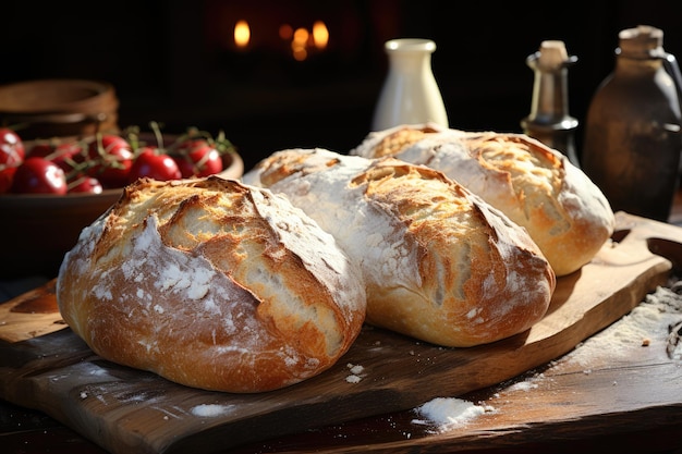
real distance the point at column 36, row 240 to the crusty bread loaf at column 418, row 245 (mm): 345
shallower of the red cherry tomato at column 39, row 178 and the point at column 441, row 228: point at column 441, row 228
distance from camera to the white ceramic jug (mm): 1250
